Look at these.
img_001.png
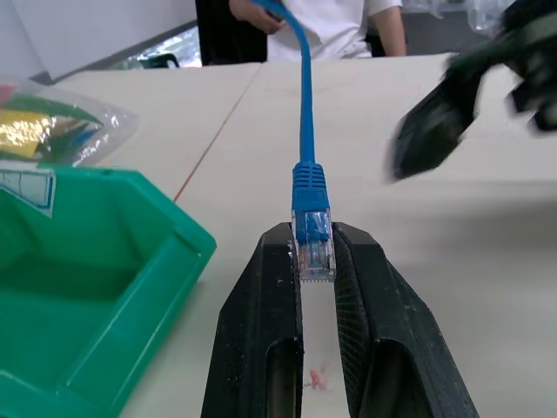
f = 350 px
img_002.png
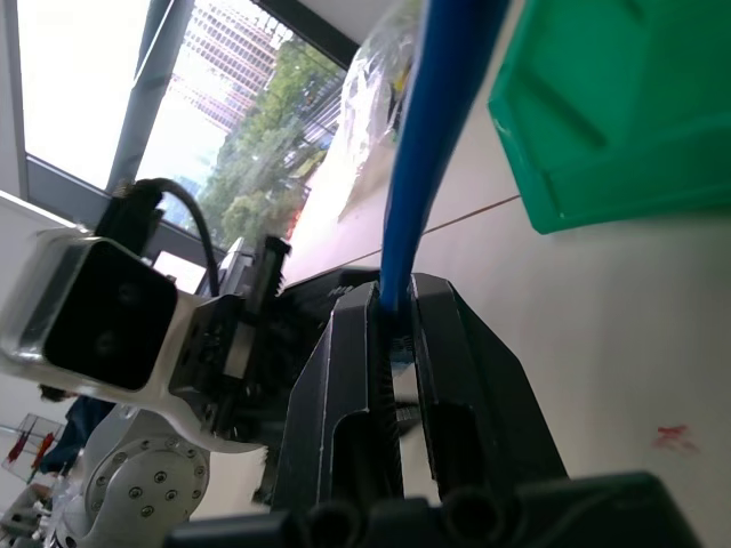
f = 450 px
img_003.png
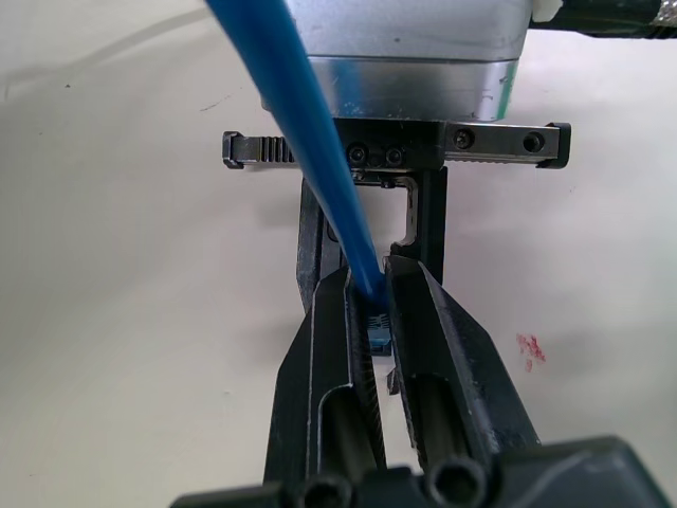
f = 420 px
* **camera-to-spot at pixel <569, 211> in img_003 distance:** 15.1cm
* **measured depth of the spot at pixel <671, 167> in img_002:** 15.5cm
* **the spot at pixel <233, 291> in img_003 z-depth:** 14.8cm
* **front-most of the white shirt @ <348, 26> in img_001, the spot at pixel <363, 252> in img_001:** The spot at pixel <363, 252> in img_001
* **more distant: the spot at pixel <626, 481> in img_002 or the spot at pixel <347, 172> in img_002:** The spot at pixel <347, 172> in img_002
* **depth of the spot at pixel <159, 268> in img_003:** 15.2cm
